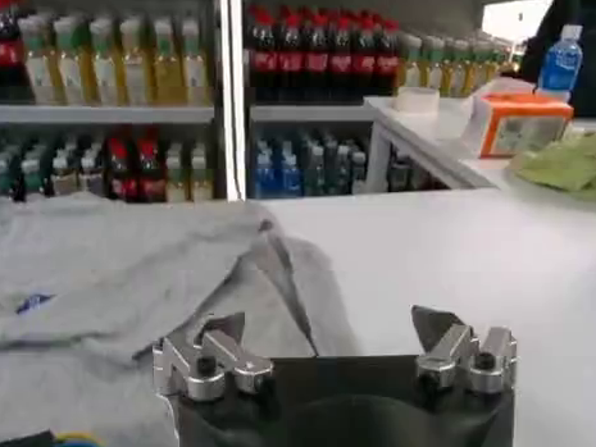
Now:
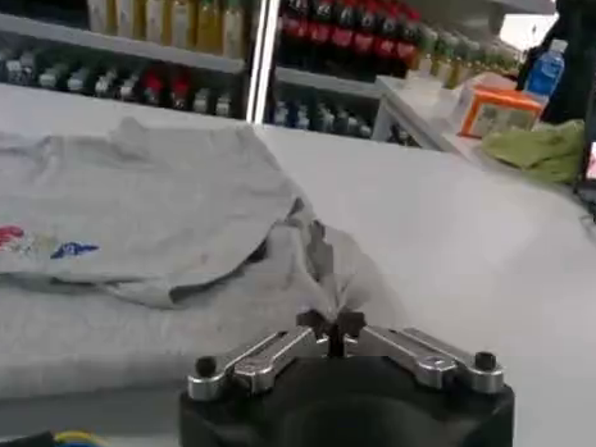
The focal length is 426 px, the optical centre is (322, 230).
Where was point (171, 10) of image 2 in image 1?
[123, 67]
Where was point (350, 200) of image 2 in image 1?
[386, 311]
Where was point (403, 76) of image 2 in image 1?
[391, 92]
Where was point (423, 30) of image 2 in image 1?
[404, 38]
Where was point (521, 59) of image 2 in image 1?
[514, 51]
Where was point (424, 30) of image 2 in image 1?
[405, 38]
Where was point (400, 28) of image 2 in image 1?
[378, 41]
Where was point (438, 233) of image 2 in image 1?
[524, 343]
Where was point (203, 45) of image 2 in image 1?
[165, 98]
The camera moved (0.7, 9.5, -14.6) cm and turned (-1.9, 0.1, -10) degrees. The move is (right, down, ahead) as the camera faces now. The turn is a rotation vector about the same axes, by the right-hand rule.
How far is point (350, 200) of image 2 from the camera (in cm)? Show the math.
Same point in image 1: (386, 311)
Lens distortion: small
Without the rotation = (386, 311) rotated by (1.9, -0.1, 10) degrees = (371, 306)
Disparity in y = 306 − 200 = 106 px
Pixels from centre = 306 − 230 = 76 px
Depth = (focal length × move down − pixels from centre × move ahead) / disparity = (426 × 9.5 − 76 × (-14.6)) / 106 = (4047 − (-1109.6)) / 106 = 5156.6 / 106 = 48.6 cm
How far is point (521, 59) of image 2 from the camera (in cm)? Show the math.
Same point in image 1: (514, 51)
Lens distortion: small
Without the rotation = (514, 51) rotated by (1.9, -0.1, 10) degrees = (545, 71)
Disparity in x = 545 − 521 = 24 px
Pixels from centre = 545 − 322 = 223 px
Depth = (focal length × move right − pixels from centre × move ahead) / disparity = (426 × 0.7 − 223 × (-14.6)) / 24 = (298.2 − (-3255.8)) / 24 = 3554 / 24 = 148.1 cm
